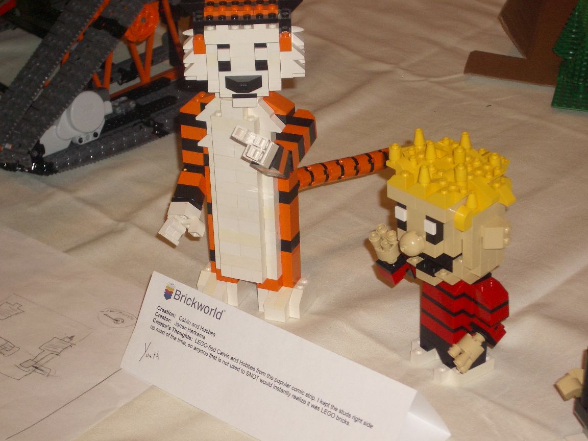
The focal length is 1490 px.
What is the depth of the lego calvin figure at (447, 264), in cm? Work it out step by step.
Edges: (462, 133), (451, 369)
True size ≈ 15.4 cm
Size in pixels = sqrt((462 - 451)^2 + (369 - 133)^2) = 236 px
Depth = focal length * true size / size in pixels = 1490 * 15.4 / 236 = 97.2 cm
